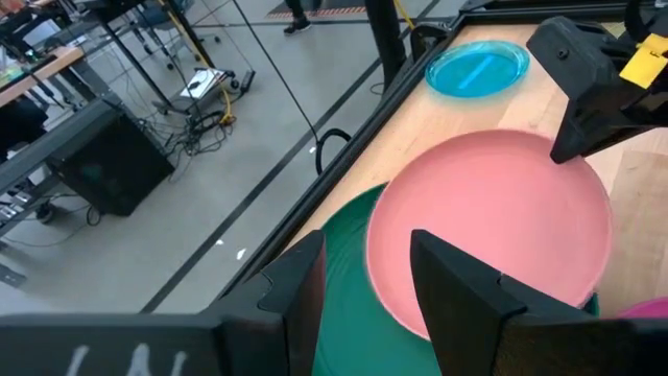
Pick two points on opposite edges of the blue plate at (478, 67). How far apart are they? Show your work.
Physical size ≈ 15.6 cm
Opposite edges: (426, 76), (528, 63)
Size in pixels = √((528 - 426)² + (76 - 63)²) = 103 px
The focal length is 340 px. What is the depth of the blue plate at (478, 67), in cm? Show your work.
Depth = focal length · physical size / size in pixels = 340 · 15.6 / 103 = 51.5 cm
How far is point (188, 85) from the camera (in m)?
3.057
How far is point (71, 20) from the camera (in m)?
2.405
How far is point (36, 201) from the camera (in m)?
2.268
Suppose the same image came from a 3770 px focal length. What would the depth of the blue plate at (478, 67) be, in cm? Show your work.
Depth = focal length · physical size / size in pixels = 3770 · 15.6 / 103 = 571.0 cm
